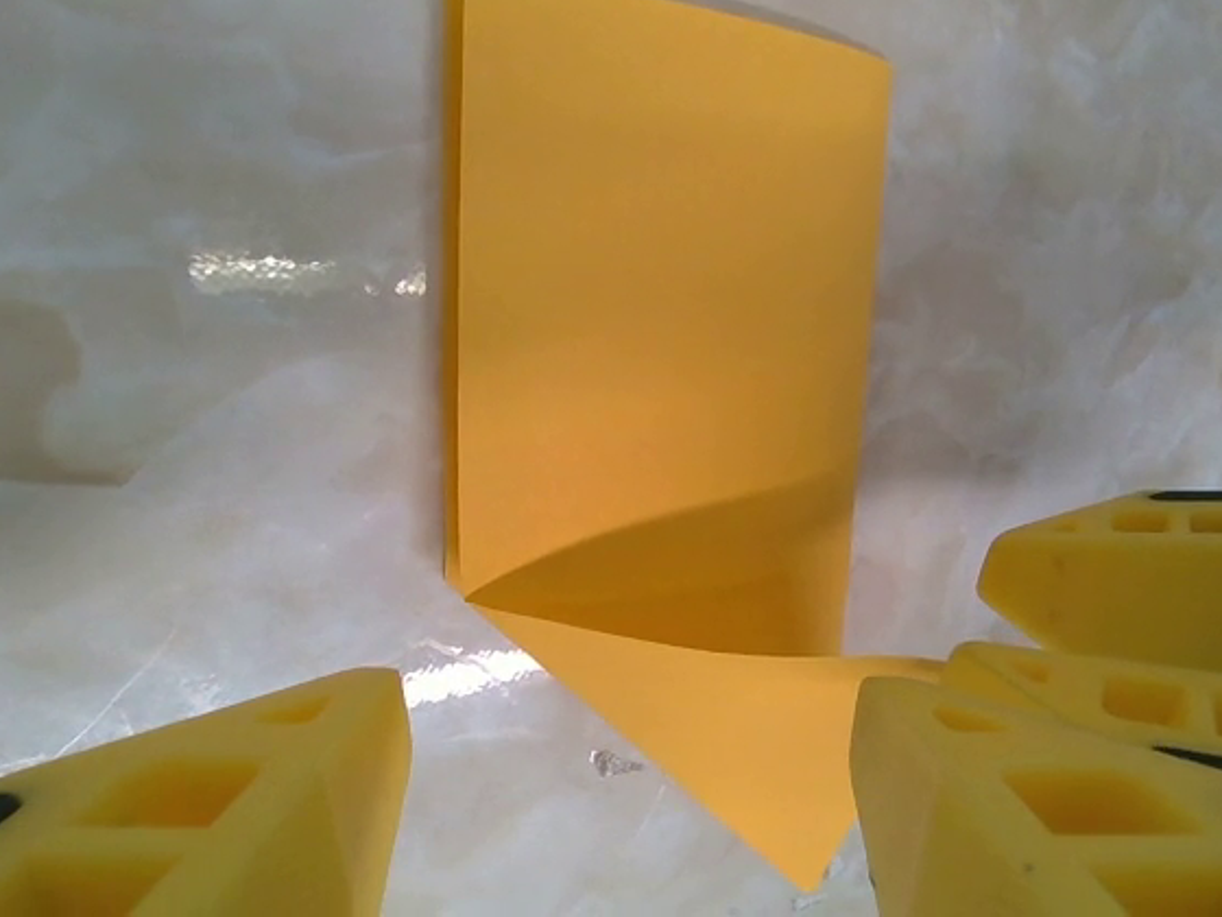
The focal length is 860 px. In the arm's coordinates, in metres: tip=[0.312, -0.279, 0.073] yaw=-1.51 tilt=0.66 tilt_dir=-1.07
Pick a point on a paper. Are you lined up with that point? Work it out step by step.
Paper: pixel (666, 164)
Going straight down, the gripper lands at: (427, 553)
Offset right in the picture: about 0.046 m
Offset up in the picture: about 0.063 m
Picture right, in the arm's axes = (cos(yaw), sin(yaw)) = (cos(-1.51), sin(-1.51)) = (0.061, -0.998)
Picture up, in the arm's axes = (-sin(yaw), cos(yaw)) = (0.998, 0.061)
Move = offset right * picture right + offset up * picture up = 0.046 * (0.061, -0.998) + 0.063 * (0.998, 0.061) = (0.066, -0.042) m
Goal = tip + move = (0.312, -0.279) + (0.066, -0.042) = (0.378, -0.321) m
Distance to move = sqrt(0.066^2 + (-0.042)^2) = 0.078 m
Lined up (within 0.02 m)? 0.078 >= 0.02, so no
